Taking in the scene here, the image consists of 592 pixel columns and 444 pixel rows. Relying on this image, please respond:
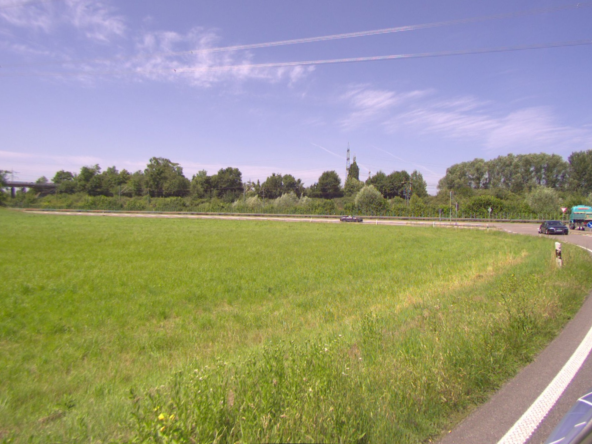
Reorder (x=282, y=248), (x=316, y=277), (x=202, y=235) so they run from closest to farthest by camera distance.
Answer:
(x=316, y=277) → (x=282, y=248) → (x=202, y=235)

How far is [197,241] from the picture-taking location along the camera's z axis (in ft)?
87.7

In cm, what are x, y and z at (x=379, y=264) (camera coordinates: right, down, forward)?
(379, 183, 1658)

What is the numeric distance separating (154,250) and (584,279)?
19504 mm

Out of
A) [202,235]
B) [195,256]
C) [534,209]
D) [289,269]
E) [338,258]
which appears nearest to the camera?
[289,269]

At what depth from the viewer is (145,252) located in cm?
1959

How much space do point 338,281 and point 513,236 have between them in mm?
27276

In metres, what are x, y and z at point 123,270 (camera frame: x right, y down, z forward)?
(-6.85, 1.86, 14.58)

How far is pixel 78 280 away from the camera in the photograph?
39.9ft

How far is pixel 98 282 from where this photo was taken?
11889 mm

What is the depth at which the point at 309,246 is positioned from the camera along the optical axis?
24567 mm

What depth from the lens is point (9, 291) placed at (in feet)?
33.8

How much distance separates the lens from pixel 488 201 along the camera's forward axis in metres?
75.7

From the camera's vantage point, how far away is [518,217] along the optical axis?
71.9 m

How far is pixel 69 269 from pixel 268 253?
9.44 meters

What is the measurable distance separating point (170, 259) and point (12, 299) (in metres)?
8.92

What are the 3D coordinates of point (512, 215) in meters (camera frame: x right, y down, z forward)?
(43.55, -1.32, 73.99)

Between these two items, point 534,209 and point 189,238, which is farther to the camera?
point 534,209

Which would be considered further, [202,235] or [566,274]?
[202,235]

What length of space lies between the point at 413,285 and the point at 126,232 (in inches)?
1055

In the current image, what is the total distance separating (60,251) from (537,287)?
851 inches

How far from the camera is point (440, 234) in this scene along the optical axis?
126 ft

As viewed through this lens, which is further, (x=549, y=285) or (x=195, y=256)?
(x=195, y=256)
